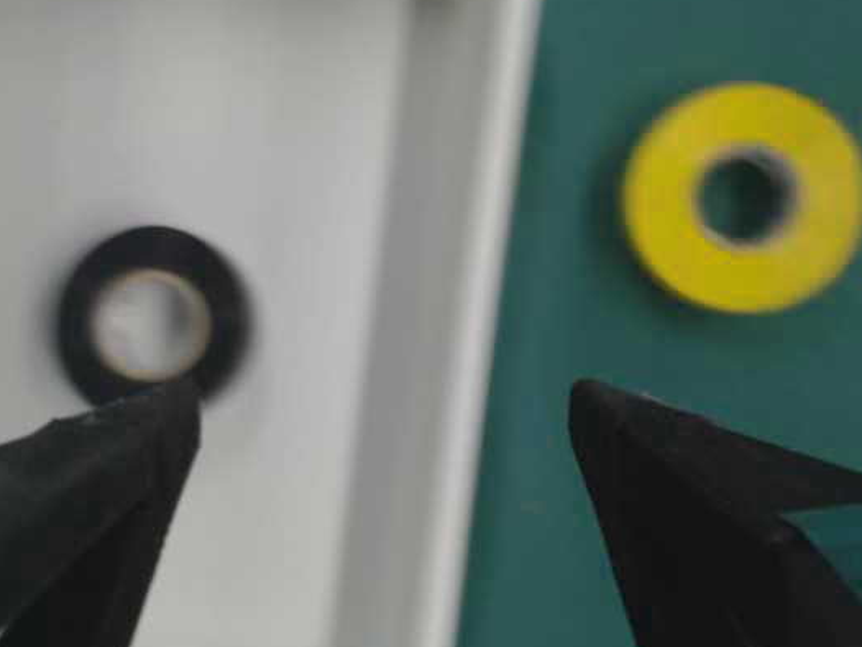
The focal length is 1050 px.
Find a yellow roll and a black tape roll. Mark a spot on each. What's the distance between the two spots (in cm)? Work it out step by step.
Yellow roll: at (770, 123), depth ≈ 34.1 cm
Black tape roll: at (168, 255), depth ≈ 35.1 cm
Offset in the image plane ≈ 20.3 cm
Depth offset = 35.1 - 34.1 = 1.0 cm
Total distance = sqrt(offset in the image plane^2 + depth offset^2) = sqrt(20.3^2 + 1.0^2) = 20.3 cm
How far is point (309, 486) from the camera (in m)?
0.37
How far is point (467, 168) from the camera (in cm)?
33.7
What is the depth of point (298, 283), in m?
0.37
